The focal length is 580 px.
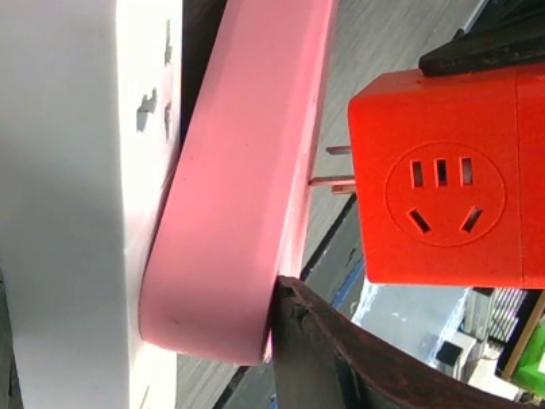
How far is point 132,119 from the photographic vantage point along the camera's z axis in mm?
111

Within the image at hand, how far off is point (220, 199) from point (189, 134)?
0.021 meters

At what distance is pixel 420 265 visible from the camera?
18.7 centimetres

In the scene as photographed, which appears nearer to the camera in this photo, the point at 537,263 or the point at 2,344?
the point at 2,344

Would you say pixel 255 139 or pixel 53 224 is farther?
pixel 255 139

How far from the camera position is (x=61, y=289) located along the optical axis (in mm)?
123

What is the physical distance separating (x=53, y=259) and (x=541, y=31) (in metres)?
0.148

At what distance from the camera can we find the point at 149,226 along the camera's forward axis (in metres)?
0.131

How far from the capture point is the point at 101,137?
105mm

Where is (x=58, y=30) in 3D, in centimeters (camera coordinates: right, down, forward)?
(-3.7, -3.0, 9.6)

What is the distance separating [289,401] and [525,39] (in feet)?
0.405

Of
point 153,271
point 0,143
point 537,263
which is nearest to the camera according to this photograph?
point 0,143

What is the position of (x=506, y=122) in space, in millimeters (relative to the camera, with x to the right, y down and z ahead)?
(60, -21, 166)

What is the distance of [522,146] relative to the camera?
0.547 feet

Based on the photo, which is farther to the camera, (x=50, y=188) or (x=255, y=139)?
(x=255, y=139)

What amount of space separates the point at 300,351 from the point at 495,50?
0.114 meters

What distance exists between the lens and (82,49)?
9.8 cm

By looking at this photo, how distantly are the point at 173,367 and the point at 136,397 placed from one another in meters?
0.039

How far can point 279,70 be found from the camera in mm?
161

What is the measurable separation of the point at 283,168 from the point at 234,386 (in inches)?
8.07

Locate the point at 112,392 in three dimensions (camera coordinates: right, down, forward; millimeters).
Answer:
(-39, 46, 137)

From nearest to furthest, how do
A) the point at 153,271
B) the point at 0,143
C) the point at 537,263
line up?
the point at 0,143 → the point at 153,271 → the point at 537,263

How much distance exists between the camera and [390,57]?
0.339 m
